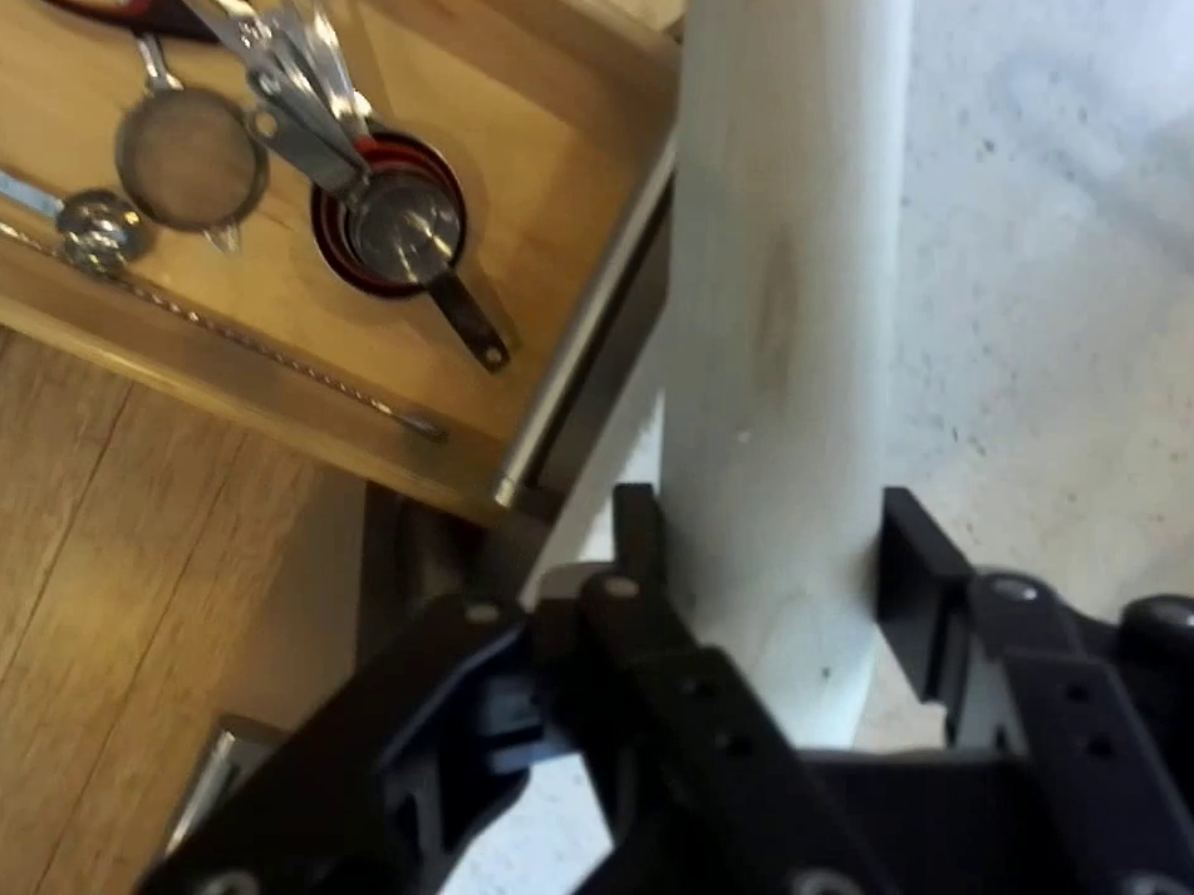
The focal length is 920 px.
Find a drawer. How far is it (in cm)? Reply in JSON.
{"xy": [559, 155], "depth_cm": 55.8}
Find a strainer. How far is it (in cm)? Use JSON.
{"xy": [191, 157], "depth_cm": 50.2}
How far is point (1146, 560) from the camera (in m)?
0.372
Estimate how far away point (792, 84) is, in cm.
13.8
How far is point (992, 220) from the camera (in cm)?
31.8
